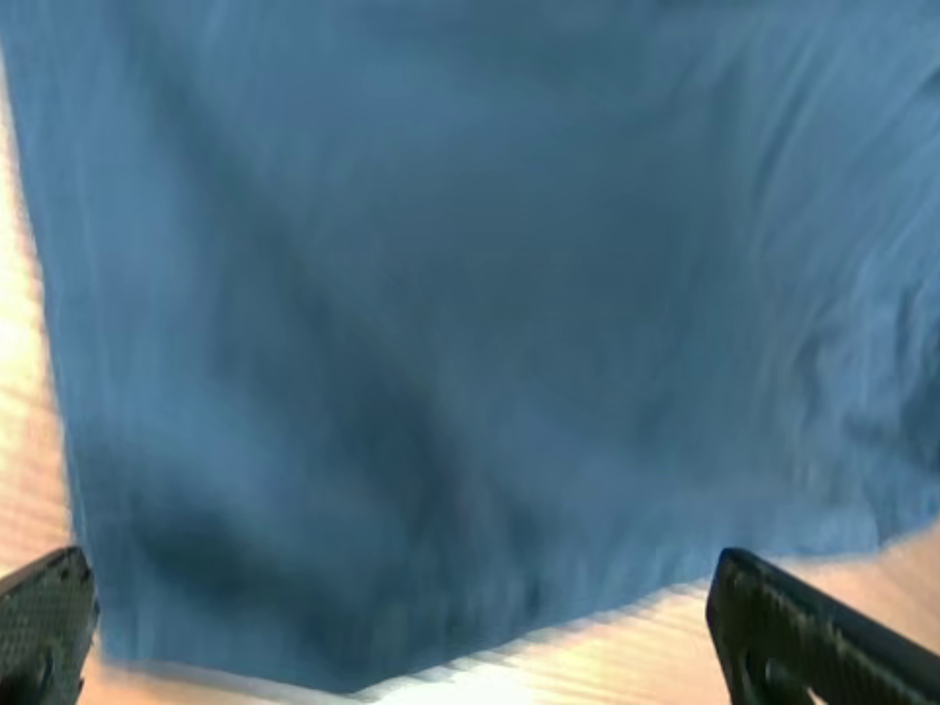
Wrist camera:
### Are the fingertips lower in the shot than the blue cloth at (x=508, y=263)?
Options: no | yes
yes

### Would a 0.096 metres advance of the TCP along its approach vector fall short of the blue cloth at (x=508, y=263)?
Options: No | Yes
Yes

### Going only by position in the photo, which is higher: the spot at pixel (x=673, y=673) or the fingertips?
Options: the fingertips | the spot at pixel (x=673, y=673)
the fingertips

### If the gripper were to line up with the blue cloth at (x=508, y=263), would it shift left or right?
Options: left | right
right

